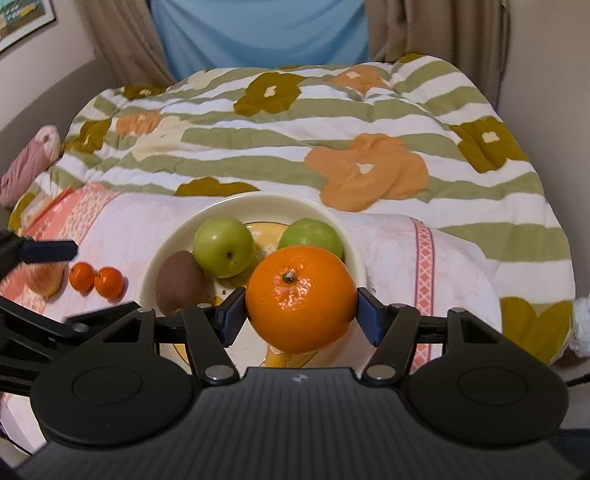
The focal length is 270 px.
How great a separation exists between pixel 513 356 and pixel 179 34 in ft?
5.697

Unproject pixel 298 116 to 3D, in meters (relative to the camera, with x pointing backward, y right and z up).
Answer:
(-0.712, -0.001, 0.309)

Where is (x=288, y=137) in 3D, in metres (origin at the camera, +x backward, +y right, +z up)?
(-0.694, -0.027, 0.238)

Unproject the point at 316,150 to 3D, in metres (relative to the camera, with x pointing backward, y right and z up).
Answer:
(-0.641, 0.041, 0.188)

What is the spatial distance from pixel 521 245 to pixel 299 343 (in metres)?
0.465

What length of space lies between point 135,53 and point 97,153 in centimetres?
73.2

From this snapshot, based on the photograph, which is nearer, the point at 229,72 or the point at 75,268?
the point at 75,268

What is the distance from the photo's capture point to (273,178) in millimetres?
600

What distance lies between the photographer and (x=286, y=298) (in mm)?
112

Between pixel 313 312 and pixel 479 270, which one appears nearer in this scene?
pixel 313 312

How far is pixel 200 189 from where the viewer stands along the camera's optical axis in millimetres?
638

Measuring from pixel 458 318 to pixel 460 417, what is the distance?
0.156 ft

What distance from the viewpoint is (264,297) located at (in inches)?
4.57

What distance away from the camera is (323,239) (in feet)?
0.666

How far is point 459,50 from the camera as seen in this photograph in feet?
2.728

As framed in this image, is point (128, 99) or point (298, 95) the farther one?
point (128, 99)

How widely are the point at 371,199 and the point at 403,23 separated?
0.767m

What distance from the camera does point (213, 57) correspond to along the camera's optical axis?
1260mm

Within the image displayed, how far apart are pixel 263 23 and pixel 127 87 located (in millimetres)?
805

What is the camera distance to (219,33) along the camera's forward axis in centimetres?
114.5

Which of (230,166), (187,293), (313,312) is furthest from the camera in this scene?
(230,166)

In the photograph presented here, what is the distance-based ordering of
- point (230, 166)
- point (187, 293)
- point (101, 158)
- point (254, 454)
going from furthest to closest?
point (101, 158), point (230, 166), point (187, 293), point (254, 454)

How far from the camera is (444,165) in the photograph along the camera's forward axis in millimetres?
534
